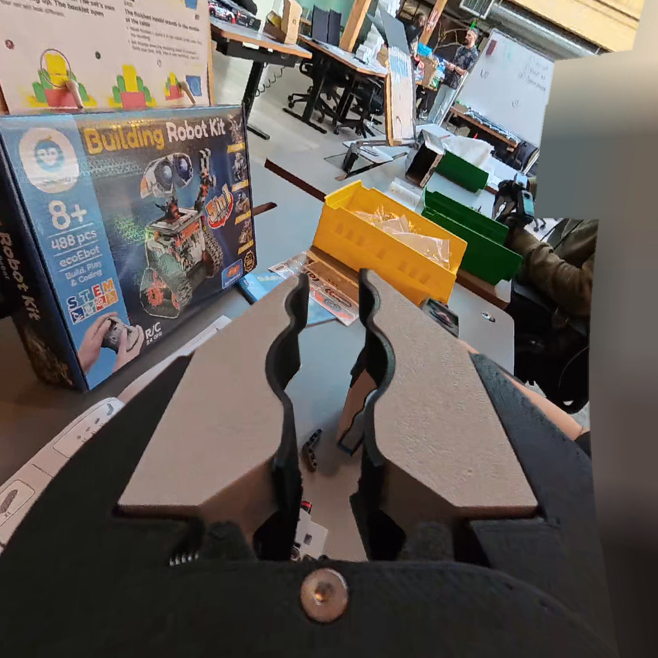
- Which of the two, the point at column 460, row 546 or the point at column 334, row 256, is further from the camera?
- The point at column 334, row 256.
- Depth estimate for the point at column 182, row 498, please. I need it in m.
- 0.067 m.
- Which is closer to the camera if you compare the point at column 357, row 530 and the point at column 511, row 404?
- The point at column 511, row 404.
